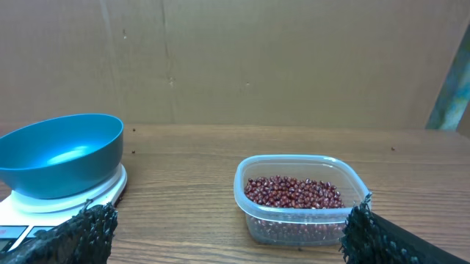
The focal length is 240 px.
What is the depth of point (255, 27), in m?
0.530
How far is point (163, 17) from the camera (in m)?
0.527
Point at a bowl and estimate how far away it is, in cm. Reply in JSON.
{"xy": [288, 226], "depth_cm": 26.0}
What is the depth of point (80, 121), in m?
0.412
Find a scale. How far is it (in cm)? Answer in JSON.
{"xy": [30, 215], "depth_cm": 30.6}
